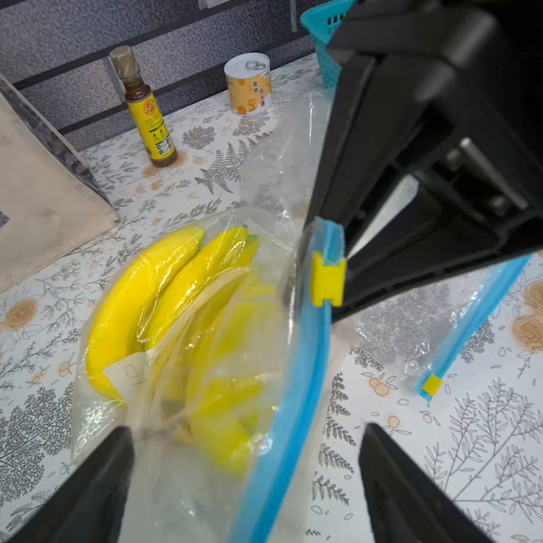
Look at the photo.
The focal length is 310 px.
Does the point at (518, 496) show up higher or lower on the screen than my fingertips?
Lower
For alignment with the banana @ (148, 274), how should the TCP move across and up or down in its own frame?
Left by 66 mm / down by 21 mm
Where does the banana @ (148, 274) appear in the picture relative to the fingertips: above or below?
Above
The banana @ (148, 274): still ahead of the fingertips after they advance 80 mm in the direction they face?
Yes
